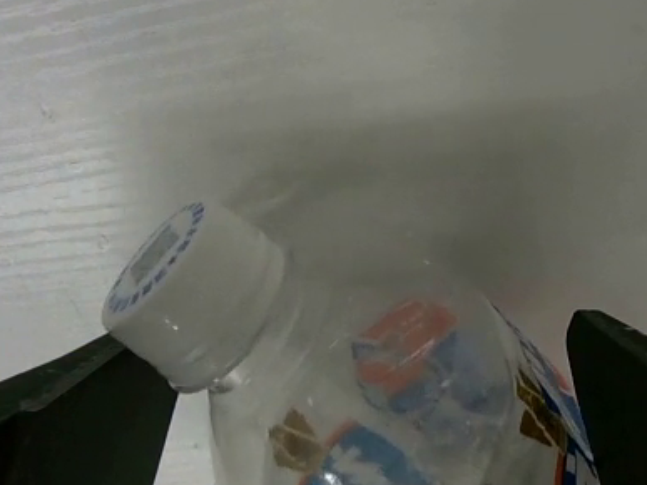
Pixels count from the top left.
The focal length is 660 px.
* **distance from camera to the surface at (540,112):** 136 mm
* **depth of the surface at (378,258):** 155 mm
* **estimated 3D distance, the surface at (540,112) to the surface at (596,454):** 70 mm
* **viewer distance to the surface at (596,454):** 126 mm
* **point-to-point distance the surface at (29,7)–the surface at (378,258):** 87 mm
